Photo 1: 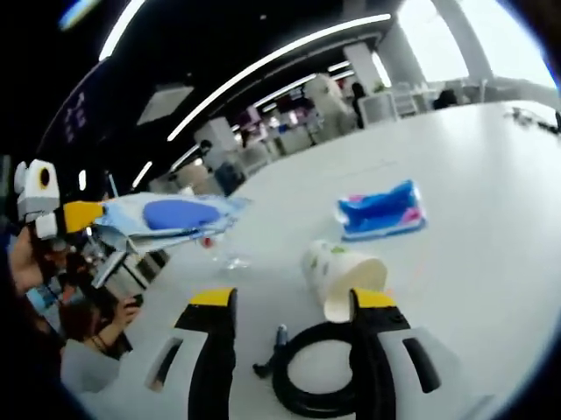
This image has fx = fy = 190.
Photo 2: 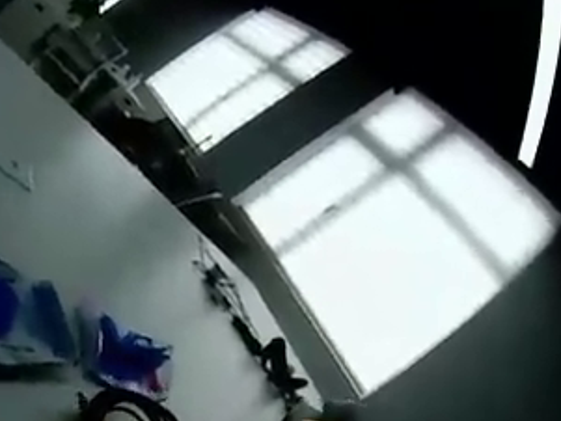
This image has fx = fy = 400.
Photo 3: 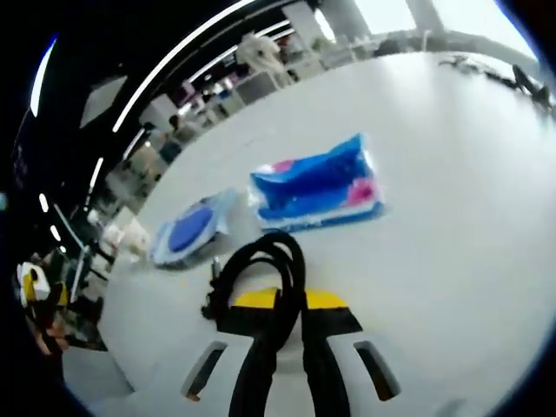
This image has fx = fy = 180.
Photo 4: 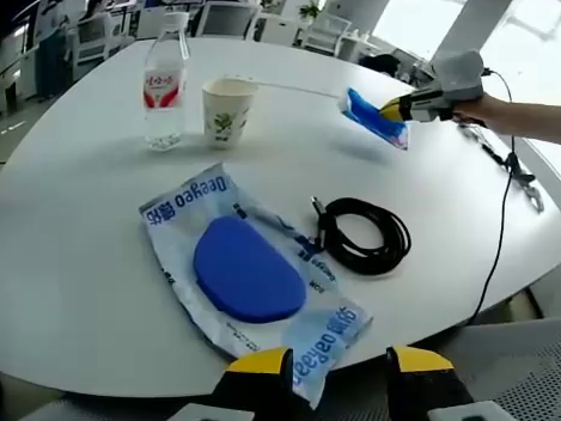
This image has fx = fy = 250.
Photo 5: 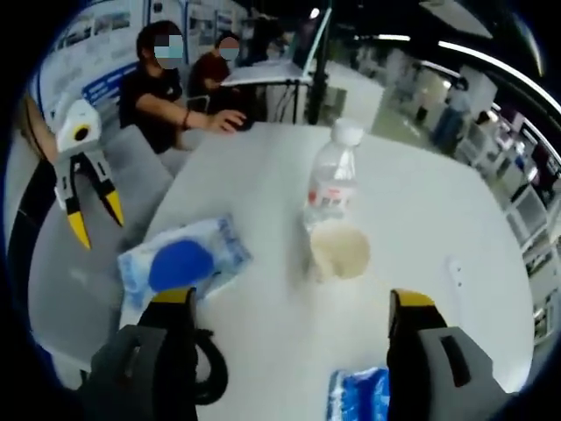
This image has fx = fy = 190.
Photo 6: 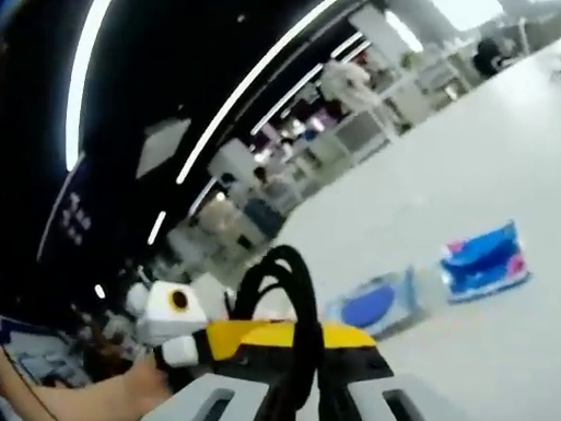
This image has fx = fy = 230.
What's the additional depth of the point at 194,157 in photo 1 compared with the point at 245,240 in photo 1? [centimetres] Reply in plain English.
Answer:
by 400.0 centimeters
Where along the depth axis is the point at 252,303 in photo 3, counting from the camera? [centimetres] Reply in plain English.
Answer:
That's 8.6 centimeters.
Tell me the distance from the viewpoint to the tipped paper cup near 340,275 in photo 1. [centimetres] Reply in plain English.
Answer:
Estimated at 14.1 centimeters.
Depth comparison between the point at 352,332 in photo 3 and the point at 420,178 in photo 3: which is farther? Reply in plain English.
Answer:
The point at 420,178 in photo 3 is further.
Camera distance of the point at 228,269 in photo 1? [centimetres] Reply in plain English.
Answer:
34.5 centimeters from the camera.
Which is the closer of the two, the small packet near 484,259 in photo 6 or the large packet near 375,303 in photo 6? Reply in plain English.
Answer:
It's the small packet.
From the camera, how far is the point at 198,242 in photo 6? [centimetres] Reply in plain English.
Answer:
Somewhere near 514.5 centimeters.
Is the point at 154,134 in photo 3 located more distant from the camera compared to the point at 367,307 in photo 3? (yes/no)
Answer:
Yes.
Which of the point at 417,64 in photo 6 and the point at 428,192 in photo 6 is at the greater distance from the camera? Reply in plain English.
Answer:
That would be the point at 417,64 in photo 6.
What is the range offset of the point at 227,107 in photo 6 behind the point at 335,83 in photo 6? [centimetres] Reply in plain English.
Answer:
Roughly 177.8 centimeters farther from the camera.
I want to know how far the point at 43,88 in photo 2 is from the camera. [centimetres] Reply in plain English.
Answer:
Estimated at 83.9 centimeters.
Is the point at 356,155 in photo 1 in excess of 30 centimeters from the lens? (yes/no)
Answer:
Yes.
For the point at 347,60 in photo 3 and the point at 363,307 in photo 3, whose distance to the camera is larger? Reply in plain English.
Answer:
The point at 347,60 in photo 3 is farther.
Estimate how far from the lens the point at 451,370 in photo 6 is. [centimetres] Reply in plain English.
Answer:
Maybe 16.8 centimeters.
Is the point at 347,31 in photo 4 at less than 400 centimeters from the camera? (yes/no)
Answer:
Yes.
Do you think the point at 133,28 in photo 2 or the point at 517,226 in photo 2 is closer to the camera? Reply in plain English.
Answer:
Pretty sure it's the point at 517,226 in photo 2.
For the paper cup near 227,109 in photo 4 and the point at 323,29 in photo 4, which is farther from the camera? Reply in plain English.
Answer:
The point at 323,29 in photo 4 is further.
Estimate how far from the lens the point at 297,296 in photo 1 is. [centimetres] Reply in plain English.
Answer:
Around 22.0 centimeters.
